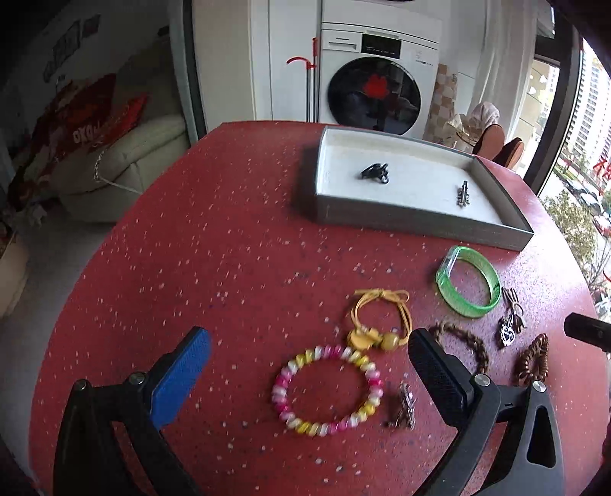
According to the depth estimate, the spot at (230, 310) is 17.7 cm from the camera.
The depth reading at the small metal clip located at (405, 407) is 12.8 cm.
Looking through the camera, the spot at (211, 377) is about 14.3 cm away.
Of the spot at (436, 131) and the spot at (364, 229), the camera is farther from the spot at (436, 131).
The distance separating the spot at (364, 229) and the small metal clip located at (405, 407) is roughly 17.1 cm.
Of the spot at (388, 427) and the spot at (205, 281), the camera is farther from the spot at (205, 281).
